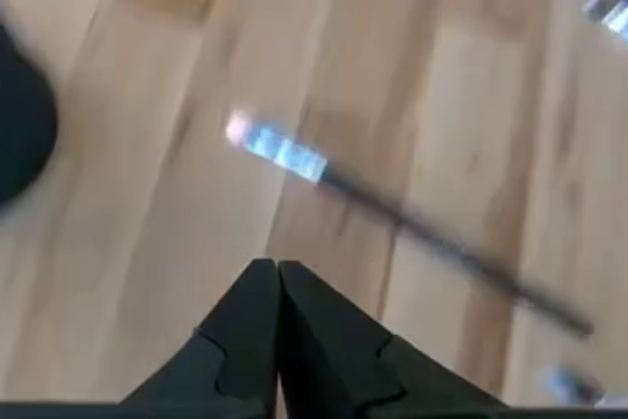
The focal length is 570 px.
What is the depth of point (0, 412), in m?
0.034
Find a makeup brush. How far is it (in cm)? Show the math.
Location: (254, 136)
Opposite edges: (227, 121), (592, 324)
Size in pixels = √((592 − 227)² + (324 − 121)²) = 418 px
Actual size ≈ 14.4 cm
Depth = focal length × actual size ÷ size in pixels = 570 × 14.4 ÷ 418 = 19.6 cm
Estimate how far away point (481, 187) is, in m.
0.206
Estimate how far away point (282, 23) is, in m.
0.222
